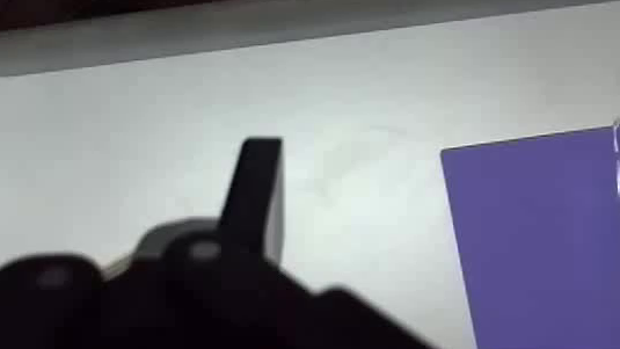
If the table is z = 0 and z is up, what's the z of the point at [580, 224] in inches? 0.0 inches.
